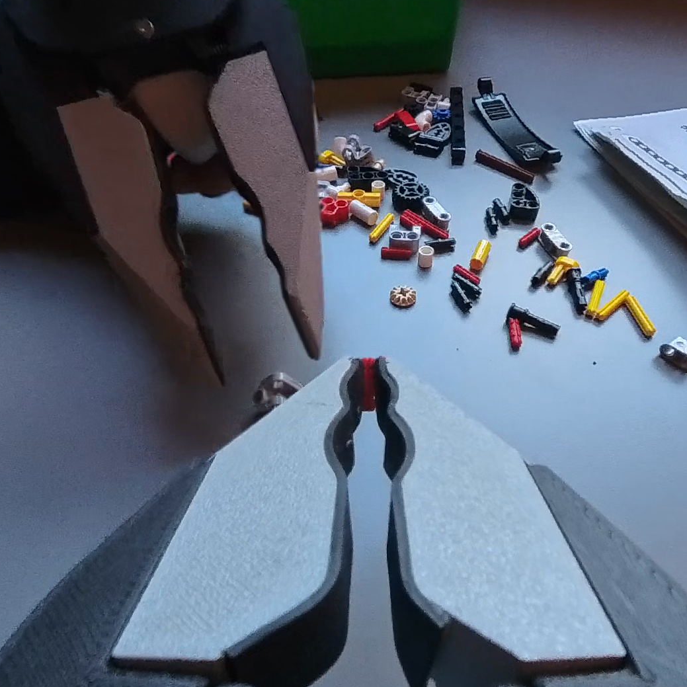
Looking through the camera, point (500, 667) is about 6 cm away.
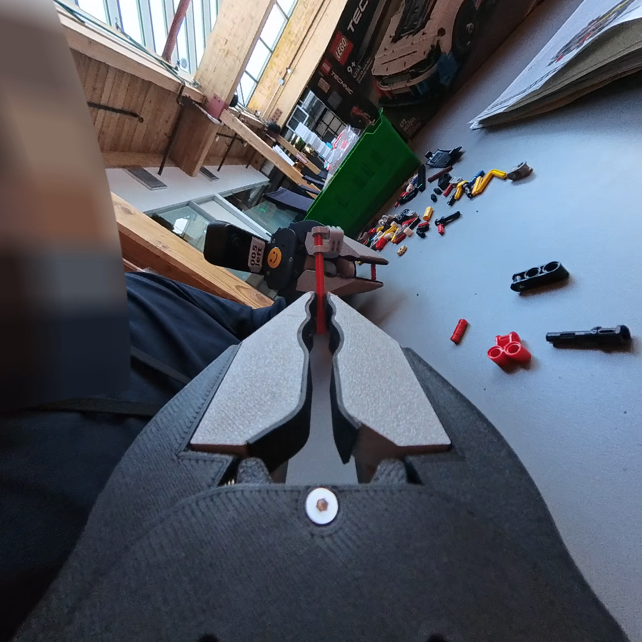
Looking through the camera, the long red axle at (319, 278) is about 15 cm away.
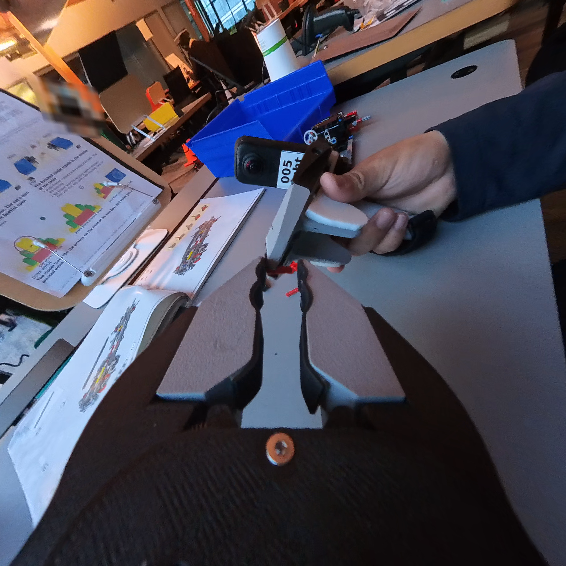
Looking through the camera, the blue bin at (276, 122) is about 62 cm away.
